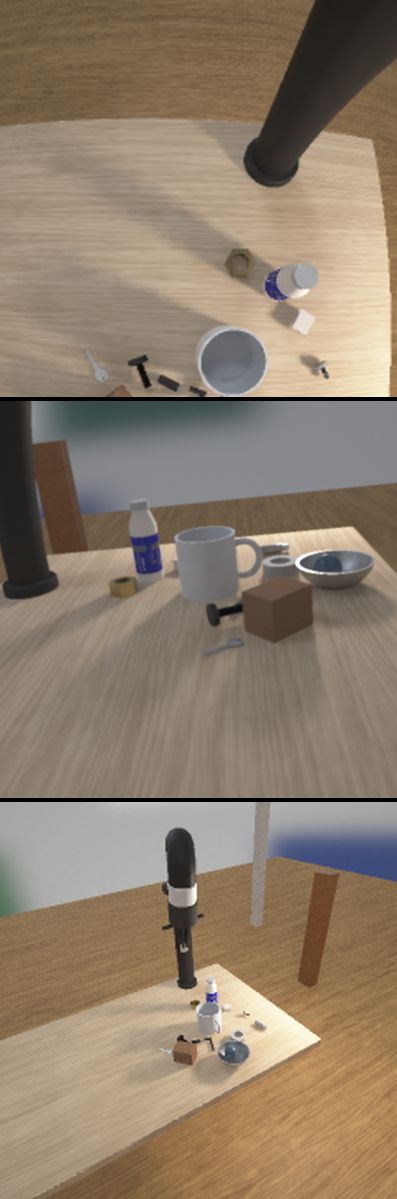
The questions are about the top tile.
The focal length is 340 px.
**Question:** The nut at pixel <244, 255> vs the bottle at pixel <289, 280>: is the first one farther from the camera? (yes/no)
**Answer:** yes

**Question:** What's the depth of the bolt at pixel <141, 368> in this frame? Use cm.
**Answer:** about 41.9 cm

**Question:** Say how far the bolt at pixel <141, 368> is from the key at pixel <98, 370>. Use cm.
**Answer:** about 6.9 cm

